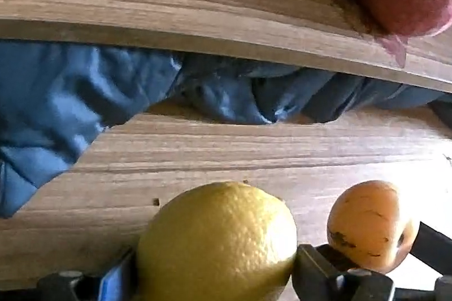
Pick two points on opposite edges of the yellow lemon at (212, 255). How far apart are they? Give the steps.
True span ≈ 5.0 cm
Edge pixels: (141, 234), (288, 279)
Apparent span = sqrt((288 - 141)^2 + (279 - 234)^2) = 154 px
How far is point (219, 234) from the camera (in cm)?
12.4
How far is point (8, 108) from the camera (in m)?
0.135
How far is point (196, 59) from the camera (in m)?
0.168
